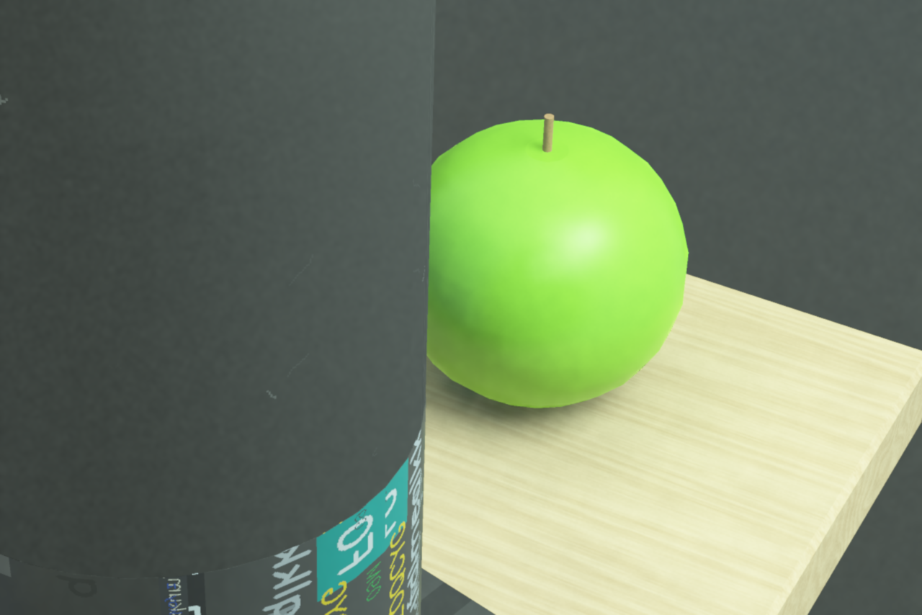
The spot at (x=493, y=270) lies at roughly 22.8 inches from the camera.
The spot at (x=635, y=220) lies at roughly 23.1 inches from the camera.
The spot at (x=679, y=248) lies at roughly 23.6 inches from the camera.
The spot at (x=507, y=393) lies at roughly 23.6 inches from the camera.
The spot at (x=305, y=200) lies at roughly 12.3 inches from the camera.
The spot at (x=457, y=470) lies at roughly 23.7 inches from the camera.
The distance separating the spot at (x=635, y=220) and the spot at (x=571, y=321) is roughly 1.2 inches.
